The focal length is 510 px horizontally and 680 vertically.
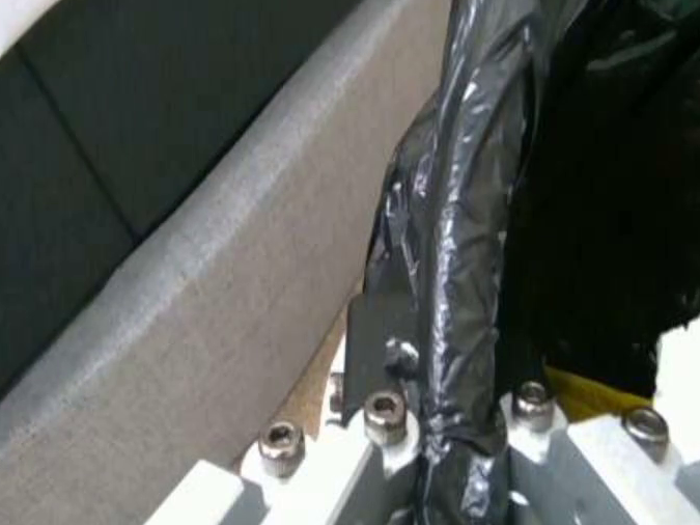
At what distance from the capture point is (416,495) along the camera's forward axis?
3.83 inches

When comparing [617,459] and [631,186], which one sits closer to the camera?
[617,459]

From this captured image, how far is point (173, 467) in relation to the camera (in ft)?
1.333

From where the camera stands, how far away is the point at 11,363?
299 mm

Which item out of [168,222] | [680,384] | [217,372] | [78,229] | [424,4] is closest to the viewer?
[680,384]

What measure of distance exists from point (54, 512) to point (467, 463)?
1.174 feet

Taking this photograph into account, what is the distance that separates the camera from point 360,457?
0.287ft

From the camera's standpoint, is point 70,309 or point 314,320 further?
point 314,320

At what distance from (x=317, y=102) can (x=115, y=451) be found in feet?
0.808

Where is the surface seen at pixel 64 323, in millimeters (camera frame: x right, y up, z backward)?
(-181, -29, -316)

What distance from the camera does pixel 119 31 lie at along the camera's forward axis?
0.928ft

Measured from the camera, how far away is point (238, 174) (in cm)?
36.7

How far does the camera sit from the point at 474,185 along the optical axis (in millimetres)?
105

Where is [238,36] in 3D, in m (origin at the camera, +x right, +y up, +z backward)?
(-0.076, 0.115, -0.345)

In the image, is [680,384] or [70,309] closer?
[680,384]

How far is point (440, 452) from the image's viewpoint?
96 mm

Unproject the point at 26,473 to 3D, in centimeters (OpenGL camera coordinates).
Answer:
(-20.9, -10.2, -31.8)

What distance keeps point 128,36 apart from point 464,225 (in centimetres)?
25.4

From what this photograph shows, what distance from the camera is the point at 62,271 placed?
0.305 meters

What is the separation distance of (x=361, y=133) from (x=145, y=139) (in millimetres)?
190

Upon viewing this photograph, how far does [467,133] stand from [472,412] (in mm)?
44

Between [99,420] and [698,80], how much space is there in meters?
0.361

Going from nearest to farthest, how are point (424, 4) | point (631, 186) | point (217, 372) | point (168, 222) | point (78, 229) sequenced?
point (631, 186) < point (78, 229) < point (168, 222) < point (217, 372) < point (424, 4)
